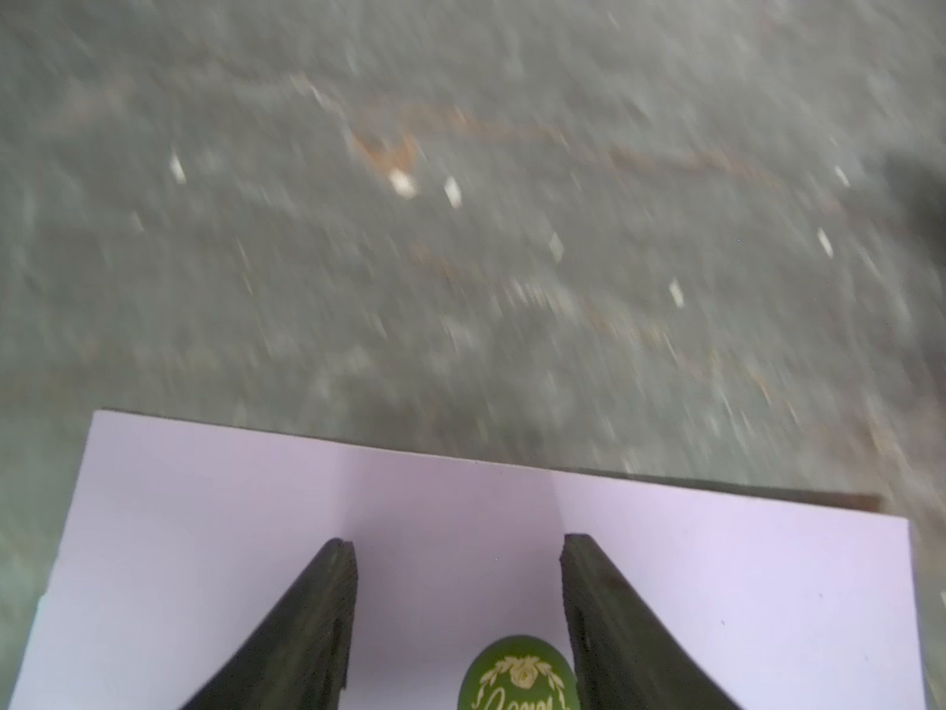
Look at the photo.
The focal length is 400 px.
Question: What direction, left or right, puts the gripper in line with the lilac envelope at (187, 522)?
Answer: left

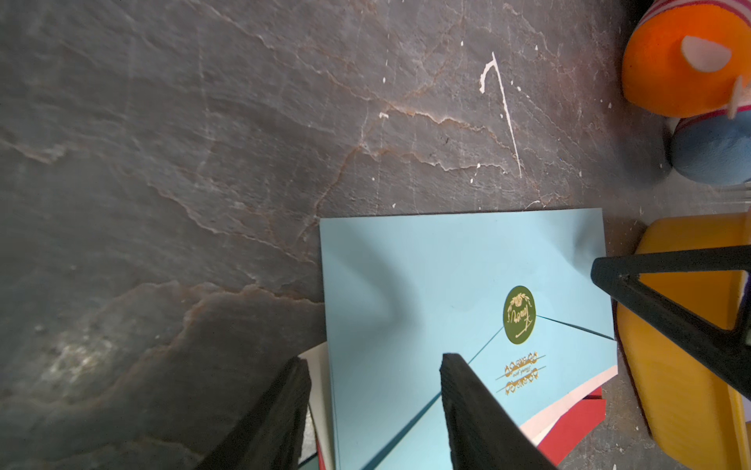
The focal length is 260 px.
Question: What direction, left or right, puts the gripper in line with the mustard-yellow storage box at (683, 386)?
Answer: right

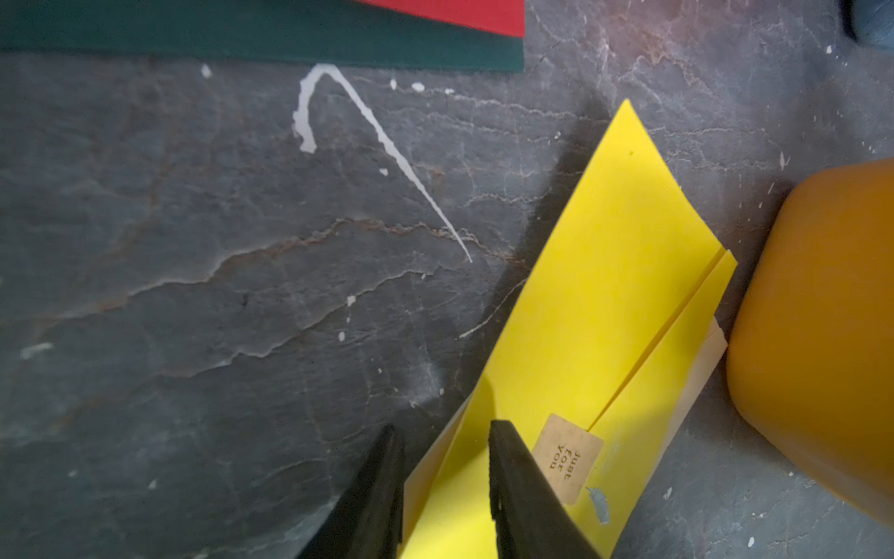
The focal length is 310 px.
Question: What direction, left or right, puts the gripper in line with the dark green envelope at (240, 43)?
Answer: left

